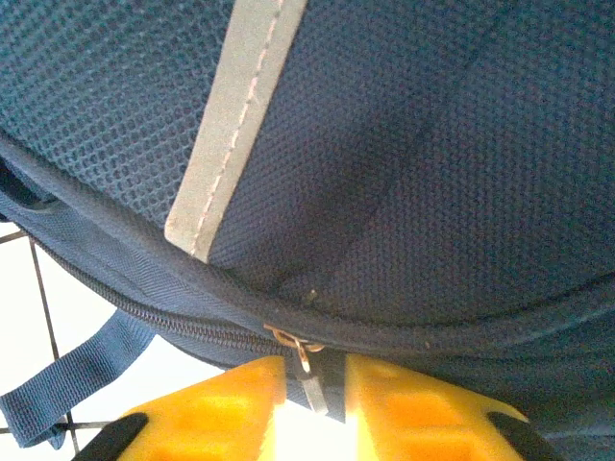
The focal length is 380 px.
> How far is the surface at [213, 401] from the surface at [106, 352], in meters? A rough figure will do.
The distance is about 0.13m.
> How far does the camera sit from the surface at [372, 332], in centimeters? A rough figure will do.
Looks like 7cm.
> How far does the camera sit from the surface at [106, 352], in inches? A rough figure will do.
Approximately 7in.
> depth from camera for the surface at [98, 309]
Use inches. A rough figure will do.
Maybe 7in.
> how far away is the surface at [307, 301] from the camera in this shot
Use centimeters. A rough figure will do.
It's about 8cm away.
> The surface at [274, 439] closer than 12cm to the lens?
yes
